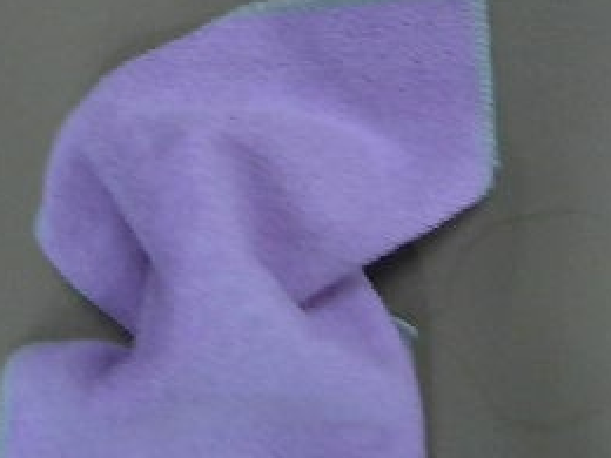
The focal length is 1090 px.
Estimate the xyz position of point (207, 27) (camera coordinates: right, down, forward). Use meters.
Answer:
(-0.030, -0.063, 0.338)

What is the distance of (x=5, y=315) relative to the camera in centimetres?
37.8

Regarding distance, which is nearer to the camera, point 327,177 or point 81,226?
point 327,177

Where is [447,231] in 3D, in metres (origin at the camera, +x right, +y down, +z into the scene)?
(0.044, 0.001, 0.339)

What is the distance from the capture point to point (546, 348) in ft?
1.11

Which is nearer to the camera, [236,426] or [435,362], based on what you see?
[236,426]

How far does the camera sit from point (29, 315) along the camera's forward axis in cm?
37.6

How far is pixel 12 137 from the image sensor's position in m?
0.37

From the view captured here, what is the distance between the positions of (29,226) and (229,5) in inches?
3.93

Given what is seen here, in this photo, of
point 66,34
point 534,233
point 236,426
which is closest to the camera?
point 236,426

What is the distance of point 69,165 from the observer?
332 mm

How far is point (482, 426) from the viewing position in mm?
347

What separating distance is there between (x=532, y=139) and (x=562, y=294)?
1.92 inches

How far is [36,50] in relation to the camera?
1.180 feet

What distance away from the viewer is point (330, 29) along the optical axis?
0.33m

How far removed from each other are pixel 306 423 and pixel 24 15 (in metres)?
0.16

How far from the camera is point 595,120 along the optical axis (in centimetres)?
32.2

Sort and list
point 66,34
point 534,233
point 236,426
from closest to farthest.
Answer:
point 236,426
point 534,233
point 66,34

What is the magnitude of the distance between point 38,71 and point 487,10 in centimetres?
14.8

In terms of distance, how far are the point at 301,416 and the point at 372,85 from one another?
0.331ft

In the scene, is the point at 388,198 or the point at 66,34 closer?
the point at 388,198

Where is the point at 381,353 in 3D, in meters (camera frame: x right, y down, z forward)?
(0.022, 0.036, 0.321)

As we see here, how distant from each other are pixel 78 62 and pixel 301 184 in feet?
0.32
